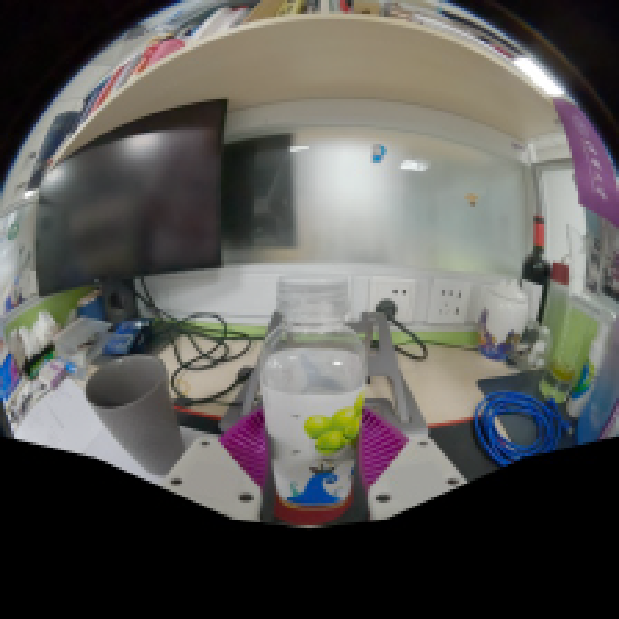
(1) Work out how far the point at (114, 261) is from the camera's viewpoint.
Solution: Estimated at 33.6 cm.
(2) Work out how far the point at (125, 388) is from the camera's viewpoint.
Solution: Estimated at 17.2 cm.
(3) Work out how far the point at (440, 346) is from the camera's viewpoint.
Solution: Estimated at 42.6 cm.
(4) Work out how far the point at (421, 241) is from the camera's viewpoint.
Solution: Estimated at 39.9 cm.
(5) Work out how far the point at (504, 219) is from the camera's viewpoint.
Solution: Estimated at 35.4 cm.
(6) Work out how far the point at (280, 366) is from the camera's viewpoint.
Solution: Estimated at 9.8 cm.
